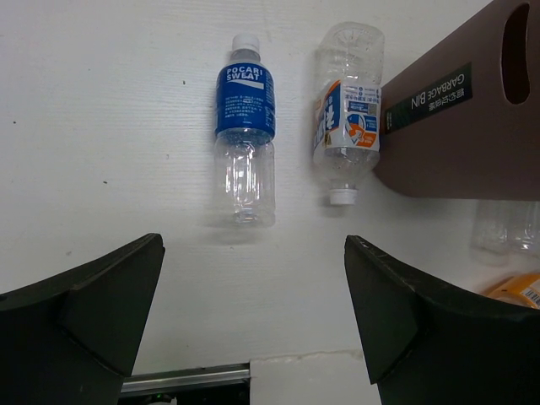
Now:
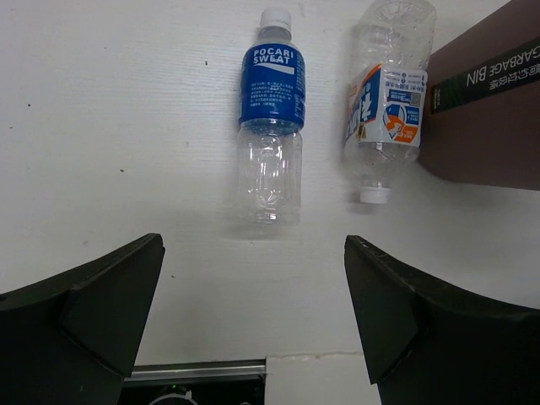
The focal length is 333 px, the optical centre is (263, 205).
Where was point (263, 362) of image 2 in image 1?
[247, 366]
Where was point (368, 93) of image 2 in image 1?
[330, 105]
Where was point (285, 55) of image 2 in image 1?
[255, 72]
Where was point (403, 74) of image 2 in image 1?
[360, 88]
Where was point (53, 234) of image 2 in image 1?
[36, 246]
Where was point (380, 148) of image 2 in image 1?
[344, 153]
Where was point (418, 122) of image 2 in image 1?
[376, 129]
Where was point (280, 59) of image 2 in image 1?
[250, 76]
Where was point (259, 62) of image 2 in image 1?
[232, 79]
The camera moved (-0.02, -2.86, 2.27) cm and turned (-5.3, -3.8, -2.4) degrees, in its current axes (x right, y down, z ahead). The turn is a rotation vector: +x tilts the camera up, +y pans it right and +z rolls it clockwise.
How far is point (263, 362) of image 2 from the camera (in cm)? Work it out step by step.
In image 1: (247, 366)
Lens distortion: small
Without the rotation = (247, 366) rotated by (5.3, 3.8, 2.4) degrees = (263, 329)
Shift in y = 329 - 362 = -33 px
Pixels from centre = 329 - 205 = 124 px
Depth = (focal length · move down - pixels from centre · move ahead) / shift = (333 · (-2.86) - 124 · 2.27) / (-33) = (-952.38 - 281.48) / (-33) = -1233.86 / (-33) = 37.4 cm
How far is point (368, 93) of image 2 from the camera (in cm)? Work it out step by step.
In image 1: (330, 105)
Lens distortion: small
Without the rotation = (330, 105) rotated by (5.3, 3.8, 2.4) degrees = (361, 72)
Shift in y = 72 - 93 = -21 px
Pixels from centre = 72 - 205 = -133 px
Depth = (focal length · move down - pixels from centre · move ahead) / shift = (333 · (-2.86) - (-133) · 2.27) / (-21) = (-952.38 - (-301.91)) / (-21) = -650.47 / (-21) = 31.0 cm
